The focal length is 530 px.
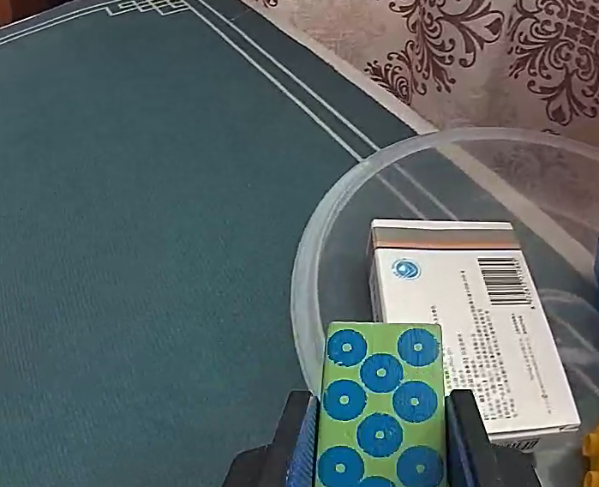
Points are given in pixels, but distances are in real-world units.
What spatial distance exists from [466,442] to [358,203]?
14.2 centimetres

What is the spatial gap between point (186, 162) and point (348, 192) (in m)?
0.11

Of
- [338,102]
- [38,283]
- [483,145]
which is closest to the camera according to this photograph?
[38,283]

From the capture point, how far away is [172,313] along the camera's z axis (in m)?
0.22

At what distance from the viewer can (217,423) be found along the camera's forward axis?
0.19m

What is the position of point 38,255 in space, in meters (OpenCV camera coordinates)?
(-0.131, 0.005, 0.240)

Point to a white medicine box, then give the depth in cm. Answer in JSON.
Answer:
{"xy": [468, 317], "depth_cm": 18.4}

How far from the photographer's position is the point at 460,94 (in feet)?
0.98

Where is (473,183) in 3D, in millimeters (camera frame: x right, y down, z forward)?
(89, -32, 262)

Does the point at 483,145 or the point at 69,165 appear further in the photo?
the point at 69,165

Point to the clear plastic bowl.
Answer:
(309, 256)

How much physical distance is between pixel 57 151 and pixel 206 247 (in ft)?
0.43

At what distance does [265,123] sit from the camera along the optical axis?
314mm

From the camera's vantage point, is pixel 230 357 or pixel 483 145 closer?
pixel 230 357

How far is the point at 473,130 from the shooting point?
0.835 feet

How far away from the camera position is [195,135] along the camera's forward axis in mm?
305

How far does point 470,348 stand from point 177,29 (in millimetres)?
358

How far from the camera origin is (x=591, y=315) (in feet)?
0.71

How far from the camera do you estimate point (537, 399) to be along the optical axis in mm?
158
